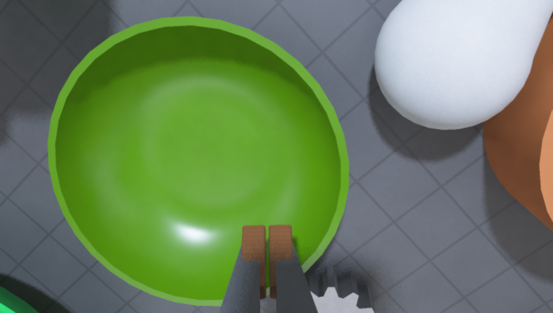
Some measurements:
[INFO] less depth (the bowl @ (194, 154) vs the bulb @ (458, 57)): the bulb
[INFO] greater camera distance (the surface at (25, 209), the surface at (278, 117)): the surface at (25, 209)
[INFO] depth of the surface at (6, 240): 21.8 centimetres
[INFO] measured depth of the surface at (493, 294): 20.4 centimetres
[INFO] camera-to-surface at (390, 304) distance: 21.0 centimetres
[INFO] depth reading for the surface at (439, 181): 19.0 centimetres
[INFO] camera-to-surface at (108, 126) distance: 18.2 centimetres
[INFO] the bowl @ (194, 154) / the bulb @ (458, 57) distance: 11.5 centimetres
